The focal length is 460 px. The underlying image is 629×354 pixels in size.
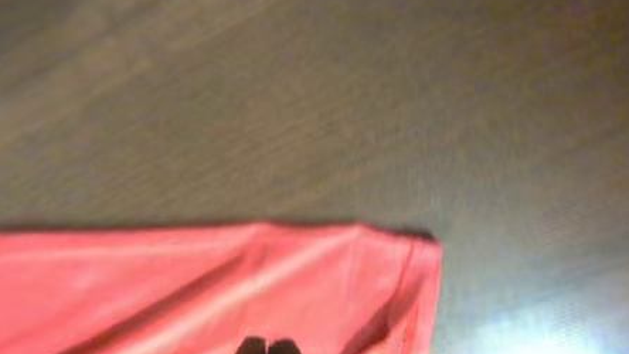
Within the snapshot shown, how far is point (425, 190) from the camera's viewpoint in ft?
1.091

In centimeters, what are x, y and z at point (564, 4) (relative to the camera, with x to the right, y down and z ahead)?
(16.8, -11.6, 33.2)

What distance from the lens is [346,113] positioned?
0.334 m

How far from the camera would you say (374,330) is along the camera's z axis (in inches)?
13.05

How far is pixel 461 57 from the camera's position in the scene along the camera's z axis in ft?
1.092

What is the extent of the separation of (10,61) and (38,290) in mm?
182

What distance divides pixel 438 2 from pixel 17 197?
0.348 metres

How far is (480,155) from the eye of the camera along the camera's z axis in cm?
33.2

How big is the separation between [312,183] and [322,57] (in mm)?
91

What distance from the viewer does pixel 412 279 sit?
33.1 cm

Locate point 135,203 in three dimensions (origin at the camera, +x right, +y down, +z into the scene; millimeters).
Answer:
(-136, 20, 337)

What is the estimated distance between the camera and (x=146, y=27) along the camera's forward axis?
33.8cm

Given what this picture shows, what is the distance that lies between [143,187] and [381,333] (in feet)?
0.673

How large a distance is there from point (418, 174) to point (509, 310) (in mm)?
113

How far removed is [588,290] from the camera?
0.330 meters

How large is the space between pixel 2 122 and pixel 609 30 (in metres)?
0.447

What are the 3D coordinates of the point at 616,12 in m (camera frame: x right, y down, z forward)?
(0.200, -0.110, 0.331)

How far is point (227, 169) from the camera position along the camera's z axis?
33.5 cm
